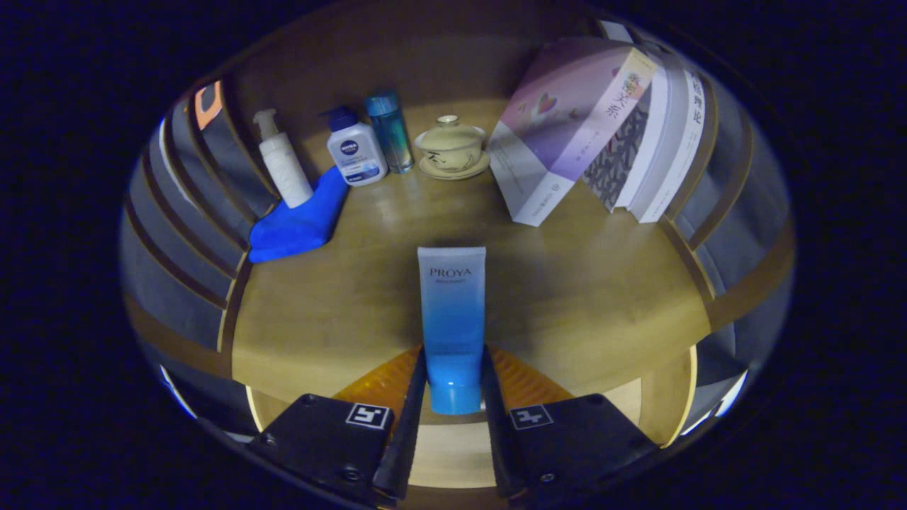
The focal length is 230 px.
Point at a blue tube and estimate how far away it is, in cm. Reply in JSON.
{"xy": [452, 322], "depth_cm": 11.9}
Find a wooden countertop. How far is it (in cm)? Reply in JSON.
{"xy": [602, 297], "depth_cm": 15.4}
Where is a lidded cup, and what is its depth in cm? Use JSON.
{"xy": [451, 146], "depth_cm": 21.6}
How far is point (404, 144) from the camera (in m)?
0.262
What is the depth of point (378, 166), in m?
0.265
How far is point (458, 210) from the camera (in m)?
0.231
